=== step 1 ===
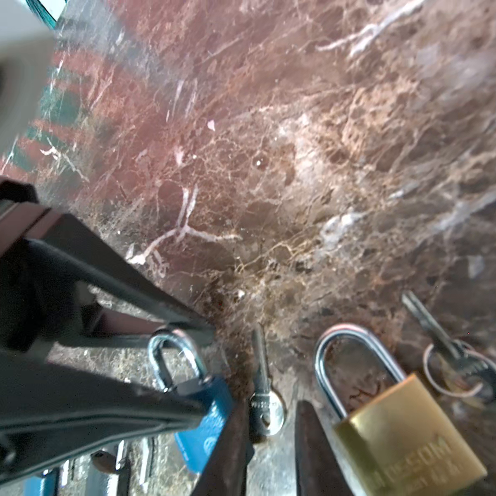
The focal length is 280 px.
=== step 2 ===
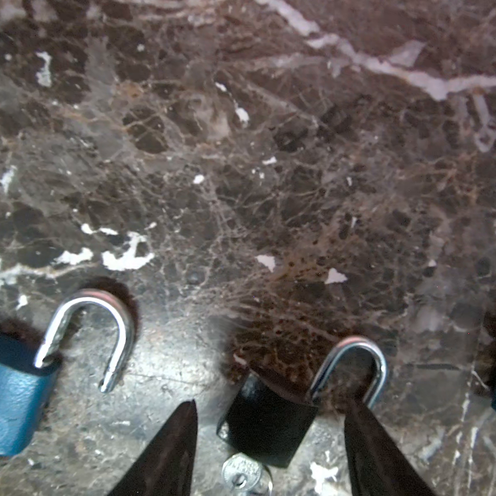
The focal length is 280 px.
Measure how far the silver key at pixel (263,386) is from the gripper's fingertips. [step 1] The fingertips are 28mm from the silver key at pixel (263,386).
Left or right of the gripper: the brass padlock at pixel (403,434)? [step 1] From what I can see, right.
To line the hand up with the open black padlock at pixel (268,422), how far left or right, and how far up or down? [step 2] You'd go 1mm right and 10mm down.
